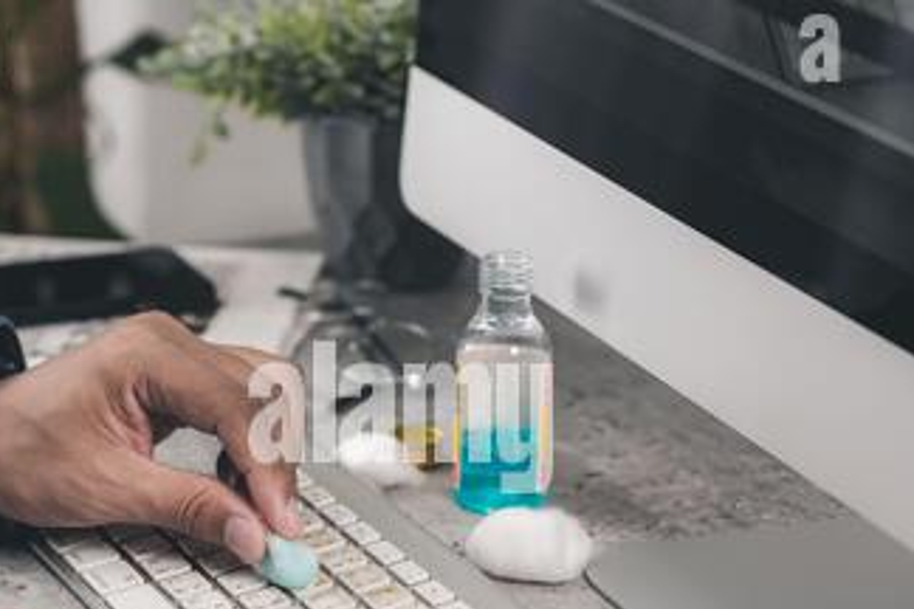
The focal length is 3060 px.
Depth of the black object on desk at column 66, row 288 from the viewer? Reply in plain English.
Around 4.9 feet.

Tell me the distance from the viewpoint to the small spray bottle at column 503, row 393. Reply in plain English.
Its depth is about 4.1 feet.

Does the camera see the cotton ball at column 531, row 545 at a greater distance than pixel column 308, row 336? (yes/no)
No.

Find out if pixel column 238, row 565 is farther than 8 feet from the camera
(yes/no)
No.

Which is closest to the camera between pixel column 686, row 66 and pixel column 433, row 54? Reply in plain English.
Pixel column 686, row 66 is nearer the lens.

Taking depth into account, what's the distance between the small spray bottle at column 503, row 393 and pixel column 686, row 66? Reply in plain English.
Somewhere around 0.5 feet.

